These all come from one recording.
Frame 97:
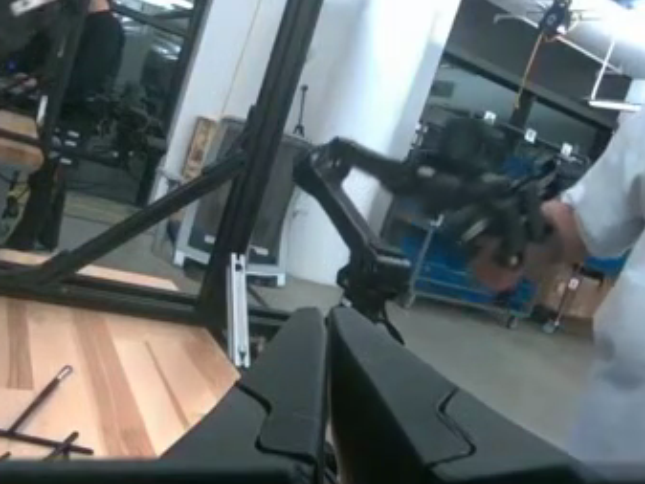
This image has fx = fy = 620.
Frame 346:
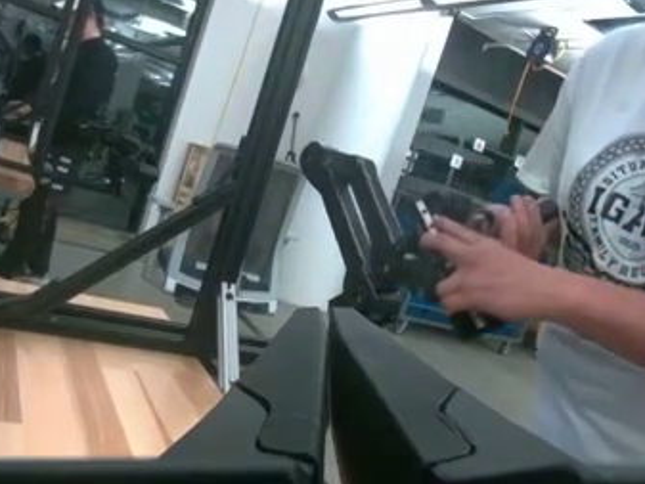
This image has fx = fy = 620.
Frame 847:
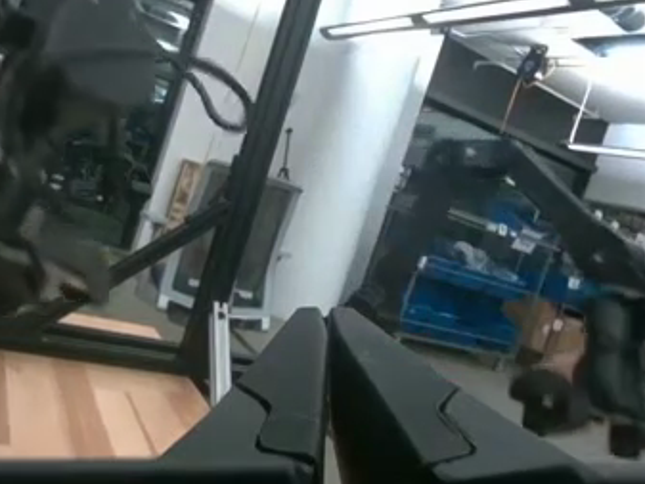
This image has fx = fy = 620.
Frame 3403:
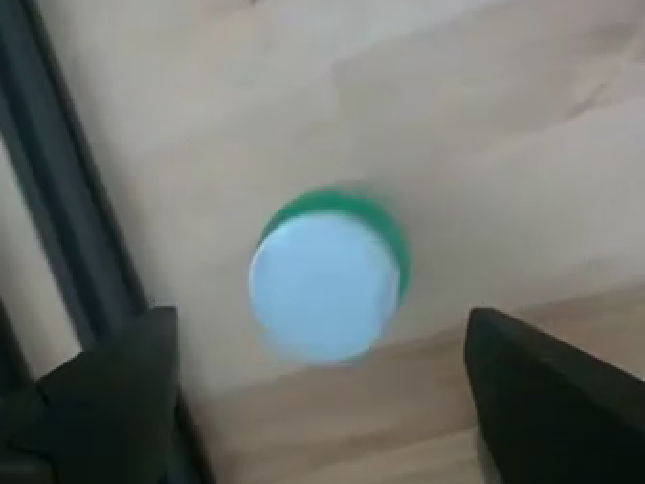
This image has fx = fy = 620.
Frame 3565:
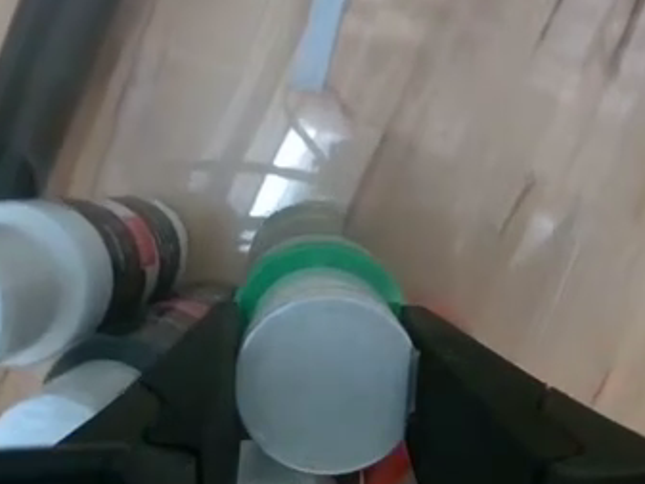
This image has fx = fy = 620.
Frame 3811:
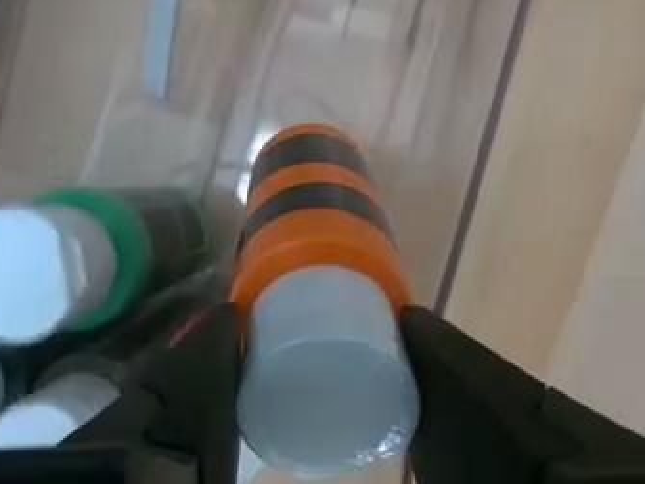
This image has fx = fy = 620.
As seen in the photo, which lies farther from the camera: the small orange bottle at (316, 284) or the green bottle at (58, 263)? The green bottle
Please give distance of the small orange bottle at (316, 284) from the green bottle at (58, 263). 5 cm
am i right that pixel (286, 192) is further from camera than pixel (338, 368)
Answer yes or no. Yes
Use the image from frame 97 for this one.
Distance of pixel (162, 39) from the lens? 439 cm
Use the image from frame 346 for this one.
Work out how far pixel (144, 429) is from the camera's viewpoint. 58 cm
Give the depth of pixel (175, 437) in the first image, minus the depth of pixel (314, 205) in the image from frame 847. -362 cm
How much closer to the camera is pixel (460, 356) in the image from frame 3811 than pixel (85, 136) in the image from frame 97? 232 cm
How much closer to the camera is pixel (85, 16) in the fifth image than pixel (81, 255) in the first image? 54 cm
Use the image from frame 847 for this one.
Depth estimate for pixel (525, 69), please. 485 cm
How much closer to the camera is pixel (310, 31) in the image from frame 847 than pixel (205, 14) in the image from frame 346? 358 cm
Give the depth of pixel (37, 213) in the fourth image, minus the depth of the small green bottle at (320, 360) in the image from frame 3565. 11 cm
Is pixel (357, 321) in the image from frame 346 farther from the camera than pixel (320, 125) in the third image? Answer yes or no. No
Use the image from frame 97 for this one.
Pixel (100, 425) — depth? 51 cm
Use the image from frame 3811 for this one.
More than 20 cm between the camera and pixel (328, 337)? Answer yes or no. No
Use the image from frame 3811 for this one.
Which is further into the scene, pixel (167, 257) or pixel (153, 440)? Pixel (167, 257)
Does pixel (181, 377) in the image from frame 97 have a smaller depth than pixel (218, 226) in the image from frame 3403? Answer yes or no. No
